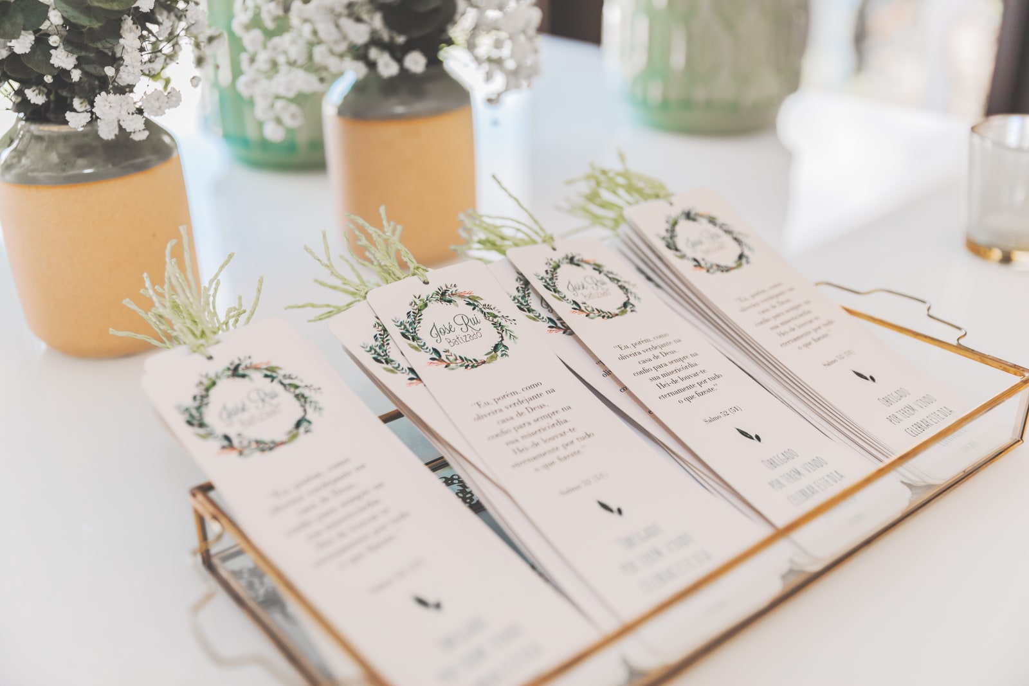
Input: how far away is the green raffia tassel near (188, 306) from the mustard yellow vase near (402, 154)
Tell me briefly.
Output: It's about 20.5 cm.
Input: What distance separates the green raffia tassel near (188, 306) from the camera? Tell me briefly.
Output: Somewhere near 42.3 cm.
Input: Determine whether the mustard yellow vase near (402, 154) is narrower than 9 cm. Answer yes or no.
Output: yes
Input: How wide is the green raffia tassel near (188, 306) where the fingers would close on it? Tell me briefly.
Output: Around 4.7 cm across.
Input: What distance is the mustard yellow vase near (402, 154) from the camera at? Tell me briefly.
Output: About 60.8 cm.
